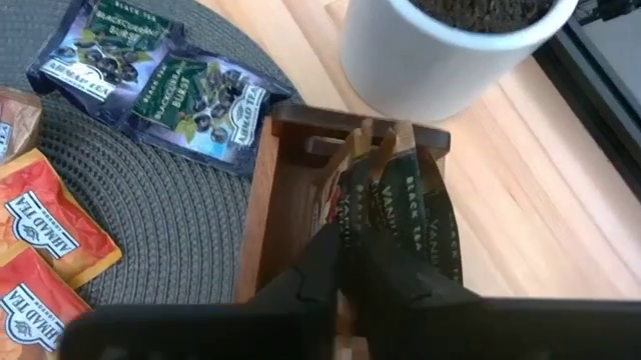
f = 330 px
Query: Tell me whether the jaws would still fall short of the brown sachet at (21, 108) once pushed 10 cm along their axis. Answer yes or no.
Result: No.
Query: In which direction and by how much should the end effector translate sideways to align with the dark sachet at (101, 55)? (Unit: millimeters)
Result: 129 mm to the left.
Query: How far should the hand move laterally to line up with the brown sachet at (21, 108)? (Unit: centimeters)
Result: 14.9 cm to the left.
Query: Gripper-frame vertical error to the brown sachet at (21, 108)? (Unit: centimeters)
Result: 3.5 cm up.
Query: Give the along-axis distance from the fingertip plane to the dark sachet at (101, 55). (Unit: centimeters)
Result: 9.2 cm.
